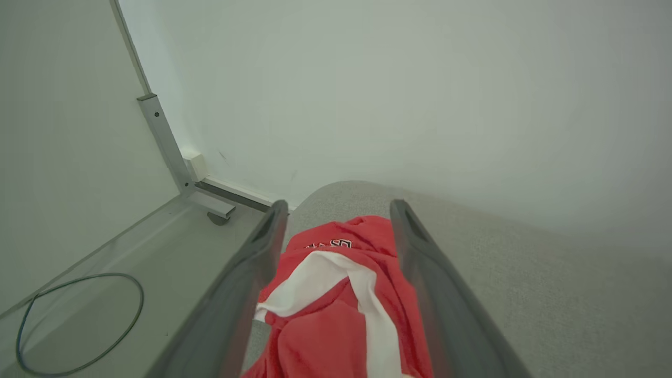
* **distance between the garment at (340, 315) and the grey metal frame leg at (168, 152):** 73 cm
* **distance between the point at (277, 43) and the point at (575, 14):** 48 cm
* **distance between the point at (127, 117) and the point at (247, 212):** 43 cm
